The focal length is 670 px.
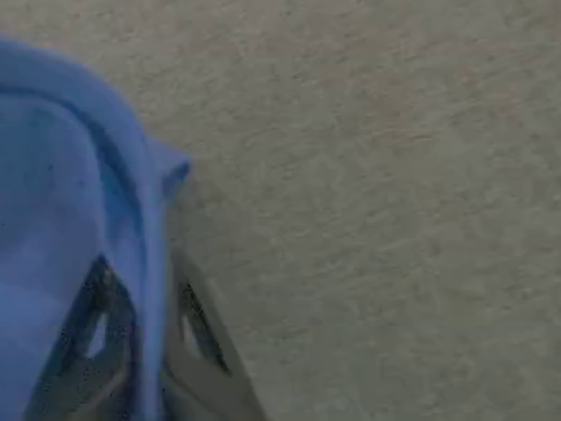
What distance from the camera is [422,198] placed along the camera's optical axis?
0.156 meters

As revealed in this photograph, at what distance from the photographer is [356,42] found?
0.566 feet

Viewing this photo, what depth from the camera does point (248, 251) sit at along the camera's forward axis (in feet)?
0.513

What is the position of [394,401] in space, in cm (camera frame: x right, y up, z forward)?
(2.2, -3.8, 14.3)

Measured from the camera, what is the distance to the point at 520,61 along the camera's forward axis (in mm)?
166

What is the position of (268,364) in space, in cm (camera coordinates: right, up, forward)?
(-0.3, -3.3, 14.8)

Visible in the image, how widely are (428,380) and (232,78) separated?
0.277 ft

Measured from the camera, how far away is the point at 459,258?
15.1cm

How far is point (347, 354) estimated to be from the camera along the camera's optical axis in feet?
0.481

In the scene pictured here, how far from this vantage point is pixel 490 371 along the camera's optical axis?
0.470 ft

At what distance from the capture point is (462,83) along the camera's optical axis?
0.543 feet

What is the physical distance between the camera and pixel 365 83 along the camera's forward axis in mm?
168

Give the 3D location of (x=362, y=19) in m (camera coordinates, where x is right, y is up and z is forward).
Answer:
(0.020, 0.048, 0.175)
